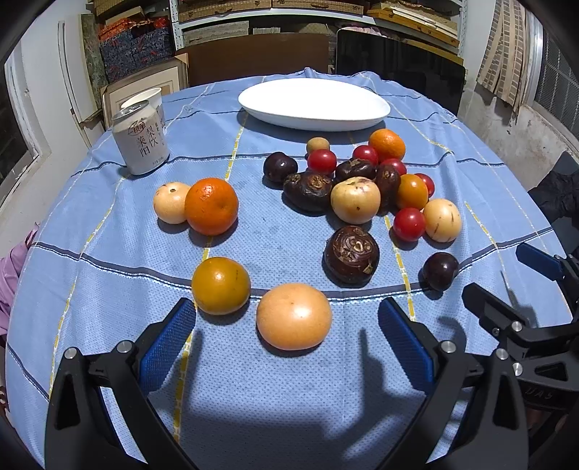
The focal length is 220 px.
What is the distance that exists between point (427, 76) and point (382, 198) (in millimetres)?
2046

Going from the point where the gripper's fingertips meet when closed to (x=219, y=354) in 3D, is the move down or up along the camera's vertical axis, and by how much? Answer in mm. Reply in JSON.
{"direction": "down", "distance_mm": 40}

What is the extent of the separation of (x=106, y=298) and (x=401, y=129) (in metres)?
0.468

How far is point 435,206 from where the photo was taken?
16.6 centimetres

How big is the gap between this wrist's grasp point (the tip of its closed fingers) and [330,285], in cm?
3.9

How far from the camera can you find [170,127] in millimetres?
332

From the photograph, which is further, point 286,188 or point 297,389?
point 286,188

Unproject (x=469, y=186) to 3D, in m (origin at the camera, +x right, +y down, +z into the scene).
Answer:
(0.258, -0.073, 0.227)

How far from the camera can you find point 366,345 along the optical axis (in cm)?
12.6

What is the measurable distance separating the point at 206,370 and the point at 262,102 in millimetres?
404

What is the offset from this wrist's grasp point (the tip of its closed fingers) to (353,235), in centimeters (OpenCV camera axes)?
(4.8, -3.7, 2.3)

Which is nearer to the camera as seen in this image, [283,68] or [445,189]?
[445,189]

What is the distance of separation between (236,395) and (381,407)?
0.296ft

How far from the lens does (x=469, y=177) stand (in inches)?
9.41

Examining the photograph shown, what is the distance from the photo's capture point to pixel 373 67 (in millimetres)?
2122

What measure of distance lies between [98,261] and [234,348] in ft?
0.547

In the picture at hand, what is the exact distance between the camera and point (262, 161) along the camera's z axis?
0.798ft

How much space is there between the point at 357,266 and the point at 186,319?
10.9cm

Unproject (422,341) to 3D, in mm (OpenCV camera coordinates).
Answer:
(53, 40, 68)

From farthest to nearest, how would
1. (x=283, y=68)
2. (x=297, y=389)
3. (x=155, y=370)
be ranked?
(x=283, y=68), (x=297, y=389), (x=155, y=370)

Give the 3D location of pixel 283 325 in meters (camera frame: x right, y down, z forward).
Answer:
(-0.001, 0.046, 0.111)

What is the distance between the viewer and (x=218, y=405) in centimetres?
10.3

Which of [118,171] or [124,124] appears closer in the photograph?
[124,124]

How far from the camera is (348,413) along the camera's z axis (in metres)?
0.099

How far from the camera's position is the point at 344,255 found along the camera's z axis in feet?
0.477

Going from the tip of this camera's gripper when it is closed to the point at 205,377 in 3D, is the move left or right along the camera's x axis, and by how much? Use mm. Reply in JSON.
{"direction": "left", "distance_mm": 51}

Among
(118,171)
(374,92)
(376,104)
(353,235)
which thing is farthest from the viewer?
(374,92)
